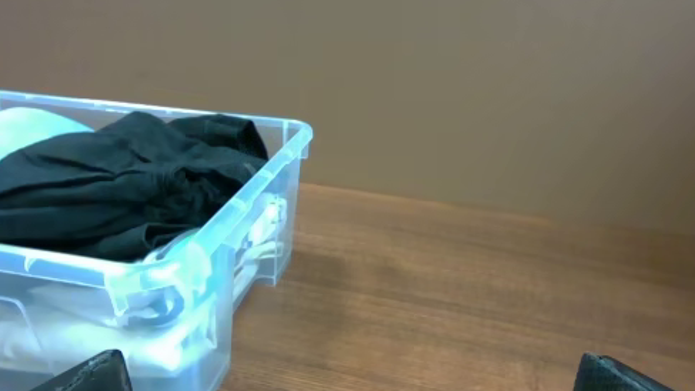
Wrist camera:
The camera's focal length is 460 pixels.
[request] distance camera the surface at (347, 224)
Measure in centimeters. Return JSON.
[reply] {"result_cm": 55.4}
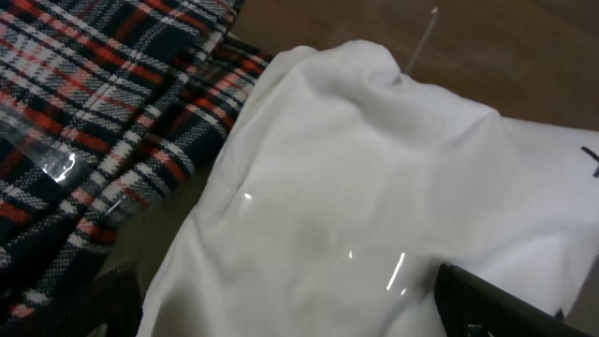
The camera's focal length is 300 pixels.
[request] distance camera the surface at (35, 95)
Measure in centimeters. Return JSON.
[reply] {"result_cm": 12.5}
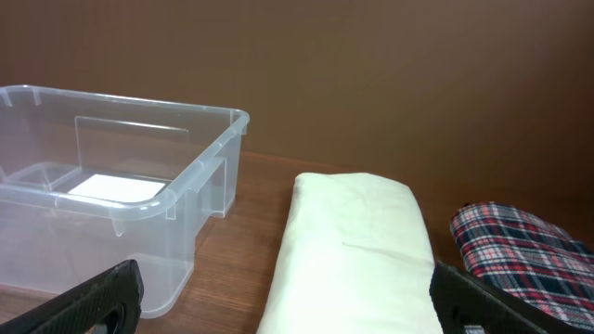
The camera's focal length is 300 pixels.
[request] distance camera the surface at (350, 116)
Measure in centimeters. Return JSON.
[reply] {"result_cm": 58.8}
